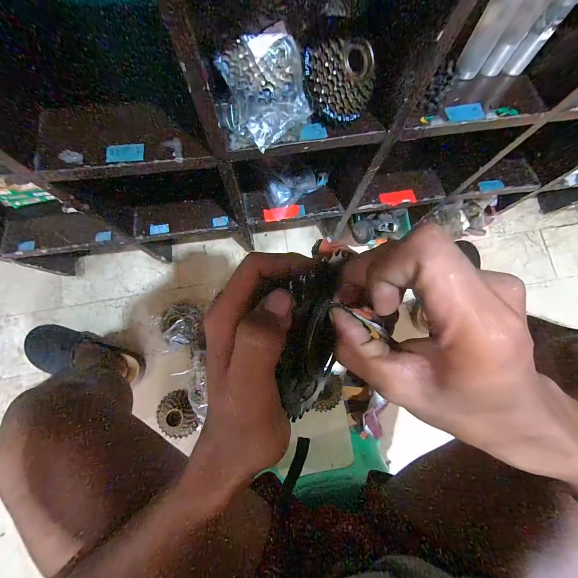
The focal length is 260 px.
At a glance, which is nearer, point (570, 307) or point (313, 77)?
point (313, 77)

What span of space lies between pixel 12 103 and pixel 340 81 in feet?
1.148

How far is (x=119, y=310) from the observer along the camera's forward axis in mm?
673

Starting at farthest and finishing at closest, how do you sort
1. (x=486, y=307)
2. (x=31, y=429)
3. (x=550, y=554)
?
(x=550, y=554), (x=31, y=429), (x=486, y=307)

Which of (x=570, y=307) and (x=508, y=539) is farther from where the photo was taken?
(x=570, y=307)

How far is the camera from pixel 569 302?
76.2 centimetres

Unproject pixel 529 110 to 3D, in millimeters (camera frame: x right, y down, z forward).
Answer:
(336, -249, 370)

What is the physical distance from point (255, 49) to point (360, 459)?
0.670 meters

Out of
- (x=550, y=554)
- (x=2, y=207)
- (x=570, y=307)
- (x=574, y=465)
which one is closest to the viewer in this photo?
(x=574, y=465)

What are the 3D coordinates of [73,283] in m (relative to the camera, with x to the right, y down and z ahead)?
(-0.558, -0.015, 0.684)

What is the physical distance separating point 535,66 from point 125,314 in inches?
35.12

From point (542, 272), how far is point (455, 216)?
36.4 centimetres

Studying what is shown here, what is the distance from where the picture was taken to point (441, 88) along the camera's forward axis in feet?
1.161

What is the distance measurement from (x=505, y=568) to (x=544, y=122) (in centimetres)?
54.8

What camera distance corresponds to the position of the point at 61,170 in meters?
0.338

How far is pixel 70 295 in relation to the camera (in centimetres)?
67.9

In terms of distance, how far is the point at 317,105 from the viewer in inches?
12.31

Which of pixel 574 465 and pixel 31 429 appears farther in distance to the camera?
pixel 31 429

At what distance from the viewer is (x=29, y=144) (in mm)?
300

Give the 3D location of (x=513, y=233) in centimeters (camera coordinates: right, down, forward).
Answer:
(65.5, -16.1, 77.2)

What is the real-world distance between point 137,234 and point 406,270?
54.3cm

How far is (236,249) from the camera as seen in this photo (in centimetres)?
73.2

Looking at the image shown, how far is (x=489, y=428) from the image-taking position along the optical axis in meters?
0.125
